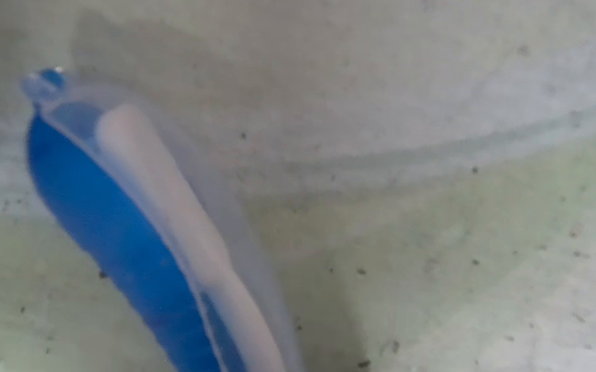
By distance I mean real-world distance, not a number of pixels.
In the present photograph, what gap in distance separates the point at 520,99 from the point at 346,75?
0.031 meters

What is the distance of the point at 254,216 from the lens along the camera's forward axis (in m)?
0.084

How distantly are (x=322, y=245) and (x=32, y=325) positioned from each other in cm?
6.1

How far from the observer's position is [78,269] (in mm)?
87

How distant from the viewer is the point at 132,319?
90 mm

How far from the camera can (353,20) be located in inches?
2.93

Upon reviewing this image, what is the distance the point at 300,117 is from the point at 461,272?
43 mm

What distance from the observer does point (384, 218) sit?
0.280 ft

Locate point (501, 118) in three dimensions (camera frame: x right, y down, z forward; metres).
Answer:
(0.036, -0.012, 0.080)

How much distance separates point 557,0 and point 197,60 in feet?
0.202

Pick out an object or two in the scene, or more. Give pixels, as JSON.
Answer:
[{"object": "wrapped blue toothbrush", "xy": [134, 250]}]

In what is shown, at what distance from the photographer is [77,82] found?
7.6 centimetres

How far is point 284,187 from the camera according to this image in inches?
3.27

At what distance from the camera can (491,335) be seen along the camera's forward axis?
0.093 meters

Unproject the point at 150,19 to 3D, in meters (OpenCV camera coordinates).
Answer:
(-0.025, -0.027, 0.074)
